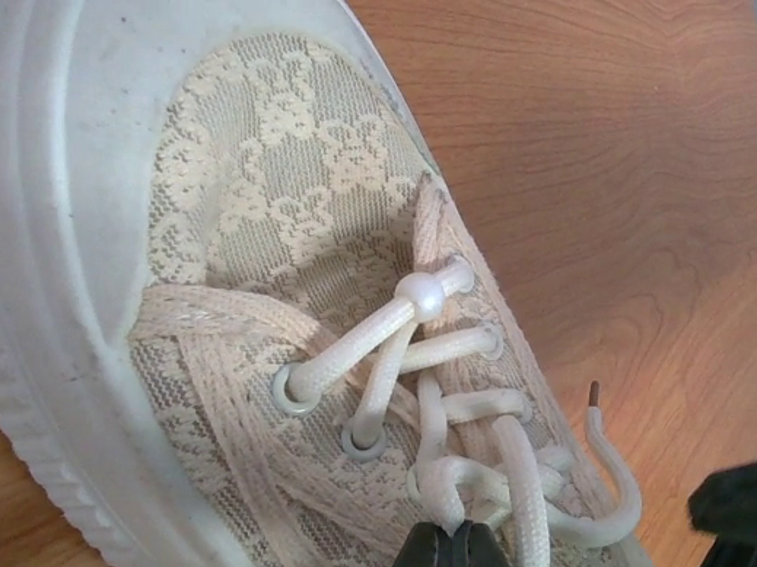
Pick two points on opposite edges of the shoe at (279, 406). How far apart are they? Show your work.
True size ≈ 9.7 cm
Edge pixels: (85, 534), (489, 270)
Apparent size = √((489 - 85)² + (534 - 270)²) = 483 px
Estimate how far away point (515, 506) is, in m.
0.10
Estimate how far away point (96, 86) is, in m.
0.08
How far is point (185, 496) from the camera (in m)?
0.09
